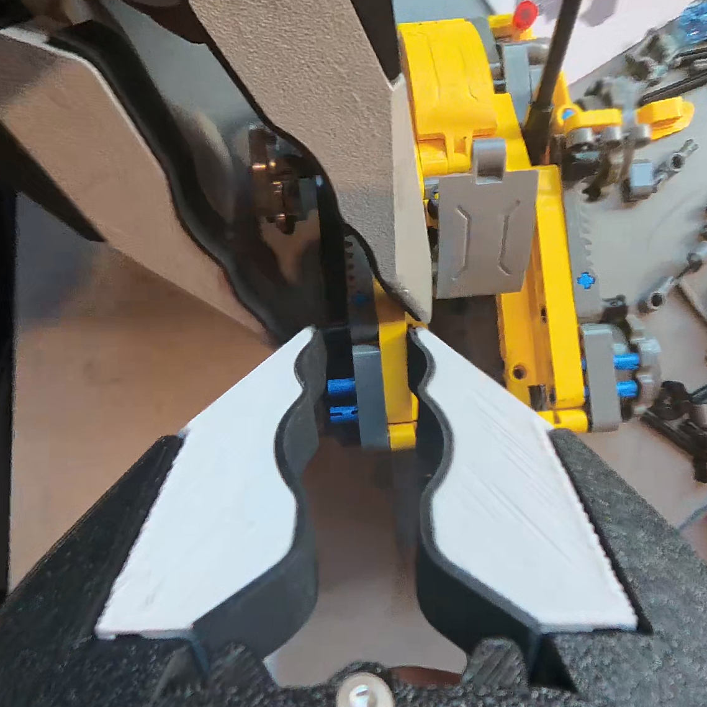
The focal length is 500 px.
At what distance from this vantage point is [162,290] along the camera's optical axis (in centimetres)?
20.1

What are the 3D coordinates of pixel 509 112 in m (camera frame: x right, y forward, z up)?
(0.045, 0.145, 0.068)

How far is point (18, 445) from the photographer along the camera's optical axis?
0.196 meters

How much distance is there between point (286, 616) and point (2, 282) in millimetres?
319

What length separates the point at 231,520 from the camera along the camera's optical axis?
0.076m

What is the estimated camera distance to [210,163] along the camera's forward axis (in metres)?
0.201

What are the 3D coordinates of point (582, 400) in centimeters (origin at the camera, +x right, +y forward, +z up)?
(6.5, 13.9, -1.4)

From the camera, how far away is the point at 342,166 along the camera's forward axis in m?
0.109

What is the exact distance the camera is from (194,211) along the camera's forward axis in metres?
0.125

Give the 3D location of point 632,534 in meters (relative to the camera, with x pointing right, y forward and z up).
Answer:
(0.042, 0.072, -0.027)

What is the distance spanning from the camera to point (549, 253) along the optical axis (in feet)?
0.468

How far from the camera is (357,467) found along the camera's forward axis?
0.631 feet

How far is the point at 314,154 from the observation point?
0.352ft
